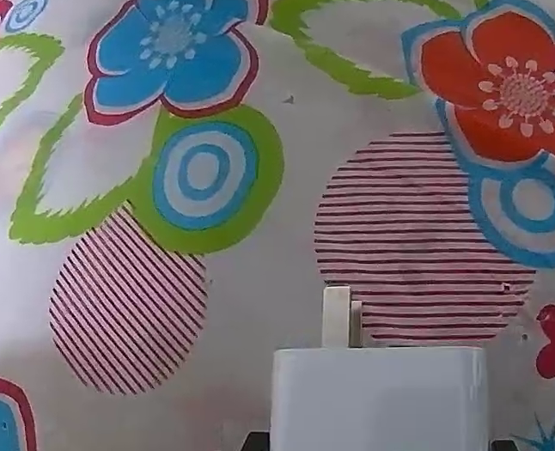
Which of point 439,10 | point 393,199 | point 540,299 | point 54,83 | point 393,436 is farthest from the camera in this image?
point 54,83

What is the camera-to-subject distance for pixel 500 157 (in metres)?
0.140

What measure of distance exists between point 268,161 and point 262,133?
0.035 ft

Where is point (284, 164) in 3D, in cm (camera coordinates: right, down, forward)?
(0.2, -1.8, 15.5)

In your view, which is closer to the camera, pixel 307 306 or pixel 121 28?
pixel 307 306

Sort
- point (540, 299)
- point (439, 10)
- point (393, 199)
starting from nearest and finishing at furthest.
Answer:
1. point (540, 299)
2. point (393, 199)
3. point (439, 10)

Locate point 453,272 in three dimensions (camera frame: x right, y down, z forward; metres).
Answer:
(0.045, 0.012, 0.130)

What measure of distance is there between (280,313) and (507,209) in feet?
0.221

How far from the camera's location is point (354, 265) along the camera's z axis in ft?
0.452

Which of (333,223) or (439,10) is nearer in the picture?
(333,223)

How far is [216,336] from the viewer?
5.50 inches

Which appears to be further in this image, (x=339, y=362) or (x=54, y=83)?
(x=54, y=83)

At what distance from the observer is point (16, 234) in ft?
0.571

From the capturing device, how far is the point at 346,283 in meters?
0.136

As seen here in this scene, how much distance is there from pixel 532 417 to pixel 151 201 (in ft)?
0.411

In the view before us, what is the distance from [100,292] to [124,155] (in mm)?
47

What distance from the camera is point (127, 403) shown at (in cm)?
13.9

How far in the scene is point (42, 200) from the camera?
17.6cm

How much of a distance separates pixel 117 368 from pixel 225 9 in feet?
0.435

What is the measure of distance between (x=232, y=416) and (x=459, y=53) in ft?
0.422

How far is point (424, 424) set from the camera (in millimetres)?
93

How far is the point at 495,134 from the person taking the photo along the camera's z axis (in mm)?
143

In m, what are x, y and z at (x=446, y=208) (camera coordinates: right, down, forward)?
(0.045, -0.005, 0.138)
